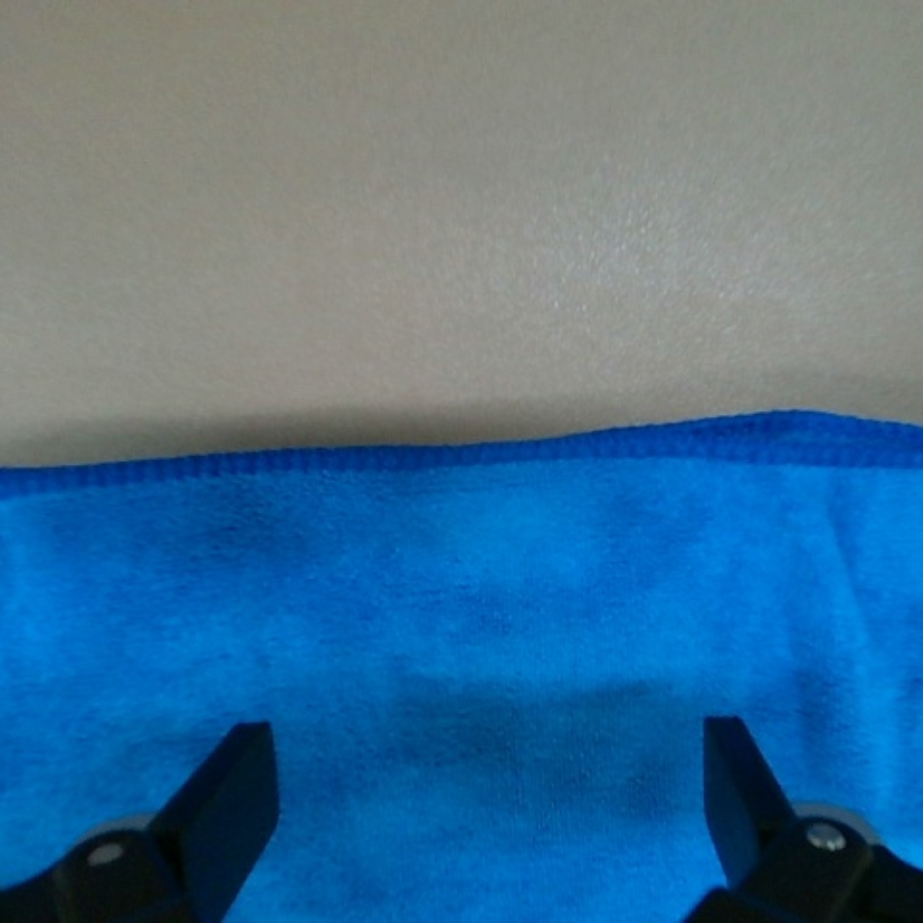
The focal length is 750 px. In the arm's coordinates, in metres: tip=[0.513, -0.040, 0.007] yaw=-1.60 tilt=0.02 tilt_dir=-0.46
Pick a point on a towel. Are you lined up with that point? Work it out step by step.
Towel: pixel (498, 598)
Spot straight below the gripper: (491, 722)
Error right in the image: about 0.002 m
Error up in the image: about 0.029 m
Image right, in the arm's axes = (cos(yaw), sin(yaw)) = (cos(-1.60), sin(-1.60)) = (-0.029, -1.000)
Image up, in the arm's axes = (-sin(yaw), cos(yaw)) = (1.000, -0.029)
Move = error right * image right + error up * image up = 0.002 * (-0.029, -1.000) + 0.029 * (1.000, -0.029) = (0.029, -0.003) m
New position = tip + move = (0.513, -0.040) + (0.029, -0.003) = (0.542, -0.043) m
Length of the move = sqrt(0.029^2 + (-0.003)^2) = 0.029 m
Lined up (within 0.02 m)? 0.029 >= 0.02, so no
